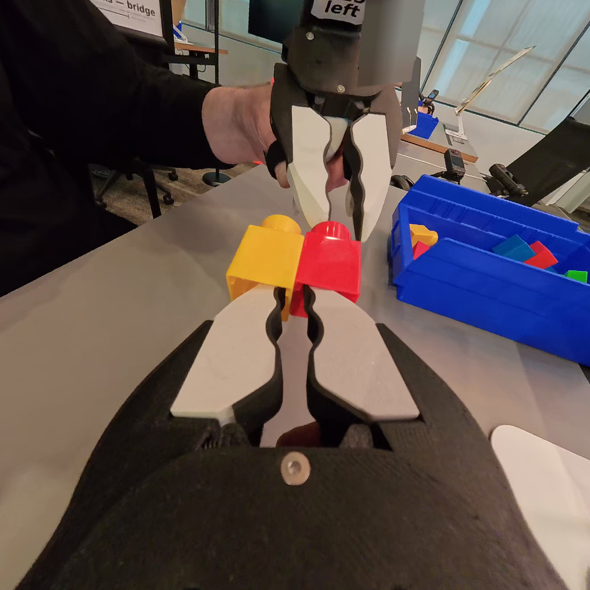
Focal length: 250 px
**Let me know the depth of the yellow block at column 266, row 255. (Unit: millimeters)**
The depth is 122 millimeters.

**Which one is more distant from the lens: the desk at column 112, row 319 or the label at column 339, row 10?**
The desk is the farther one.

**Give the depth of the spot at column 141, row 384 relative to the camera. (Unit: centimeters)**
Close to 7.1 centimeters.

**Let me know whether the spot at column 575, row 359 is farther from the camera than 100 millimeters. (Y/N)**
Y

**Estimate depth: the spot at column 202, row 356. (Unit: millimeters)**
Somewhere near 80 millimeters.

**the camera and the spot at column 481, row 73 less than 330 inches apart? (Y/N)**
Y

